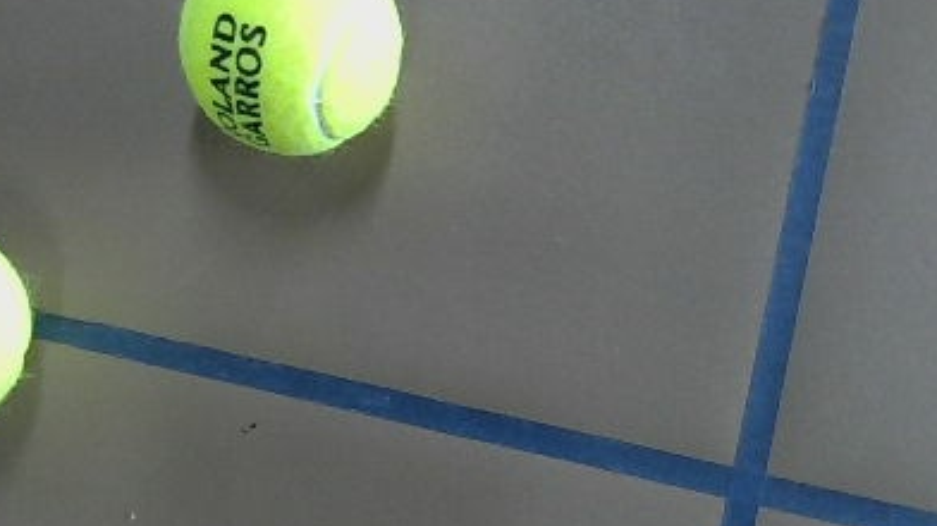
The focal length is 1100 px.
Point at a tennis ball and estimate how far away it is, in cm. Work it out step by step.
Pixel: (288, 25)
Opposite edges: (180, 41), (400, 41)
Apparent span = 400 - 180 = 220 px
Actual span ≈ 6.5 cm
Distance = focal length × actual span / apparent span = 1100 × 6.5 / 220 = 32.5 cm
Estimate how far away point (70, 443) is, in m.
0.367
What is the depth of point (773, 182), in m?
0.358
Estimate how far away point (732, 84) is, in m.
0.363
